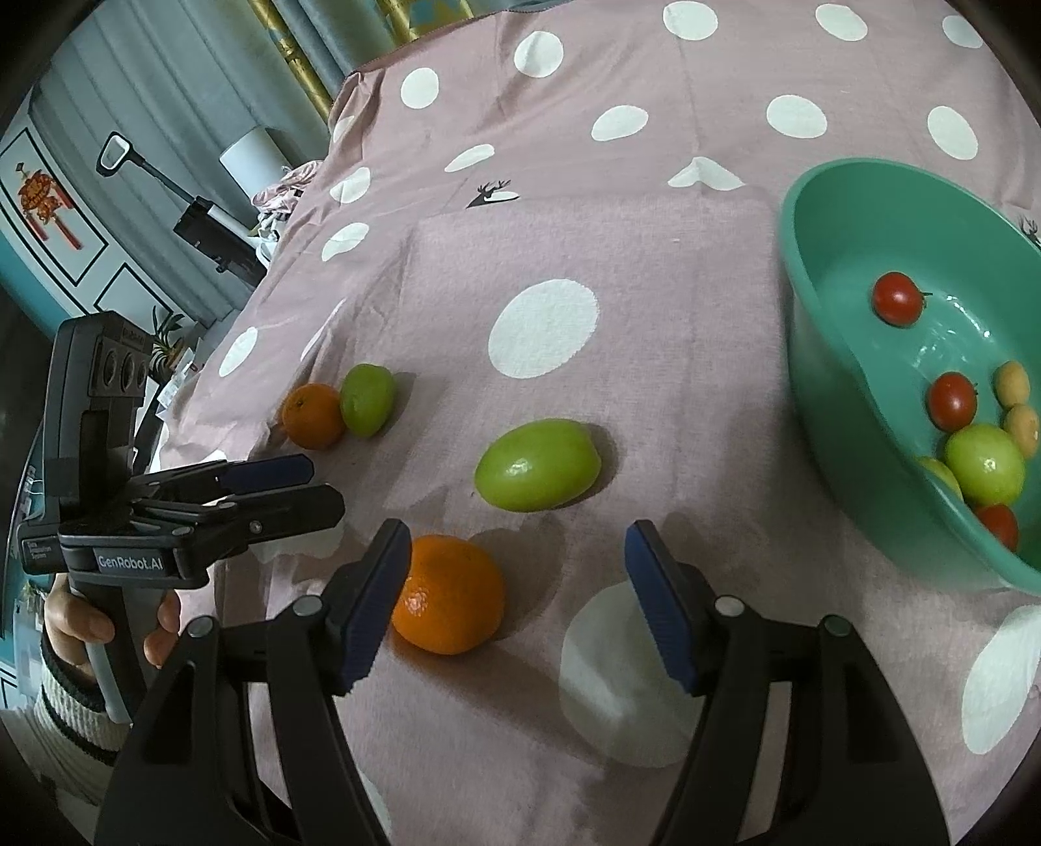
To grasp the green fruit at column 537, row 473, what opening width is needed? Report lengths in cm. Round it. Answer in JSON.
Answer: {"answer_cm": 3}
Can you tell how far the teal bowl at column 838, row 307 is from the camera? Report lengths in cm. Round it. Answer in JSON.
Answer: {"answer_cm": 15}
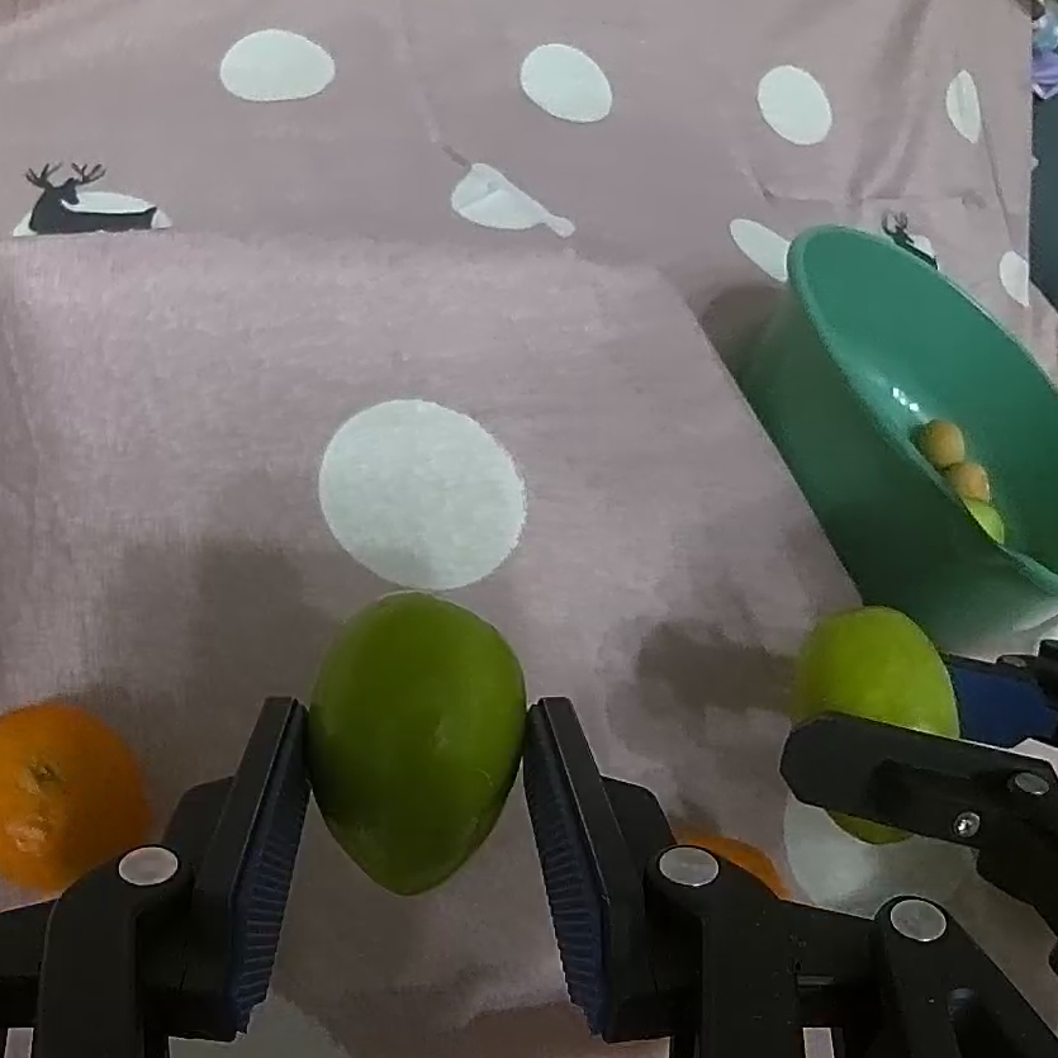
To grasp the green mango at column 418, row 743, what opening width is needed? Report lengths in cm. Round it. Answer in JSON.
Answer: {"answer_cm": 3}
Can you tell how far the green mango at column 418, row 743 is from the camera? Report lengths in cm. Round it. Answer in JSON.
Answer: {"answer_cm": 11}
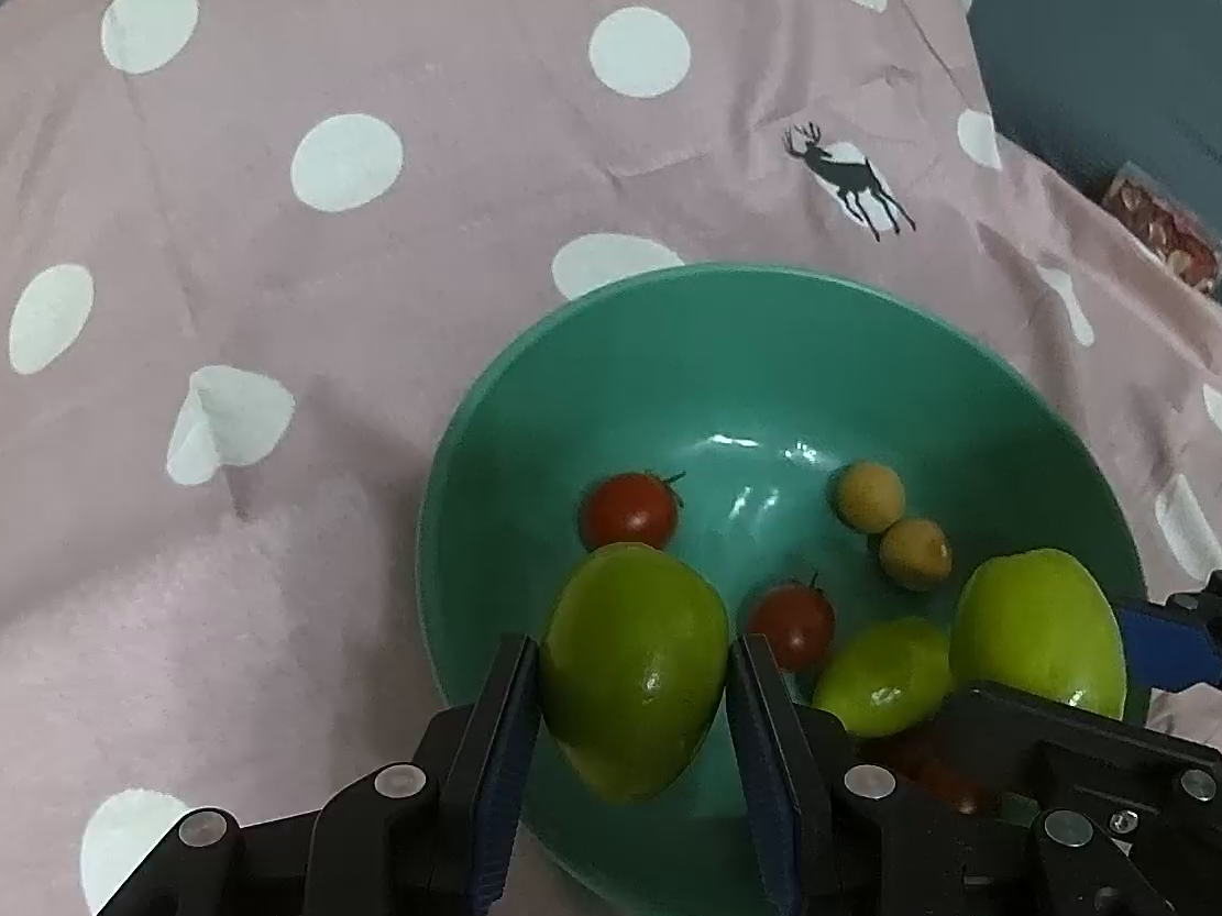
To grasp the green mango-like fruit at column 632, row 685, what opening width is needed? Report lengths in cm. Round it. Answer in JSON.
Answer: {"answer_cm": 3}
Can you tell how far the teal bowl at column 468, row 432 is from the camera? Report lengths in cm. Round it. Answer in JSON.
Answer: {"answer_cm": 17}
